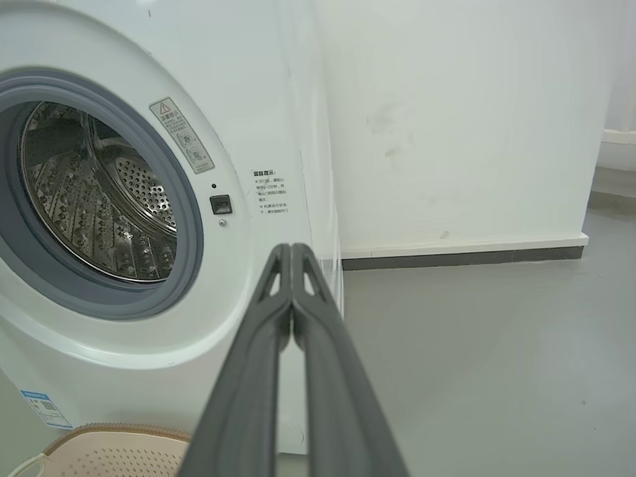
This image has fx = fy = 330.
(1) Give me the range from the camera to the surface at (483,25). No need to be exact. Spell it out.
Solution: Seventy-six centimetres
(2) Distance between the surface at (491,374) and the surface at (206,116) please
No need to be exact. Spell it out.
Solution: Seventy-two centimetres
(3) For my depth test, please say which of the surface at (393,118) and the surface at (491,374) is the farther object.
Solution: The surface at (393,118)
(4) In terms of depth, which comes first from the camera: the surface at (568,199) or the surface at (121,246)?
Solution: The surface at (121,246)
(5) Quick one: the surface at (532,337) nearer the lens than the surface at (206,116)?
Solution: No
